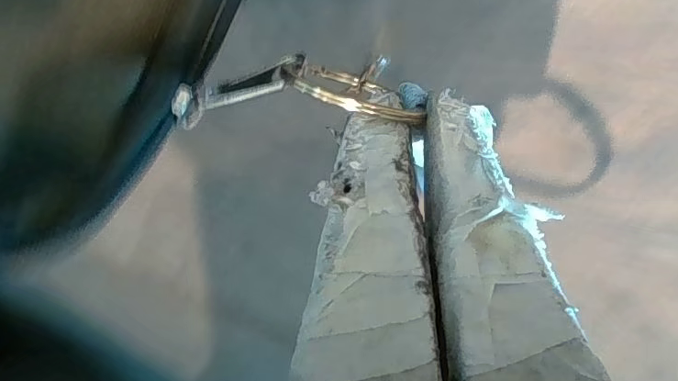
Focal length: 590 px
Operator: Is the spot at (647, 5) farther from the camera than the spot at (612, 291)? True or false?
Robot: False
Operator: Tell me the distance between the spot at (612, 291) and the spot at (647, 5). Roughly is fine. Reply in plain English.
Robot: Measured in 3D, the distance from the spot at (612, 291) to the spot at (647, 5) is 18 cm.
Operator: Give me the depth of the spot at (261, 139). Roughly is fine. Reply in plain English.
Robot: The camera is separated from the spot at (261, 139) by 34 cm.
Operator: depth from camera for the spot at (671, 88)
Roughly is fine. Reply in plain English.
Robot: The camera is separated from the spot at (671, 88) by 27 cm.
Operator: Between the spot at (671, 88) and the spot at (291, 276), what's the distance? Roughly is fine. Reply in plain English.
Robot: The spot at (671, 88) and the spot at (291, 276) are 26 cm apart.
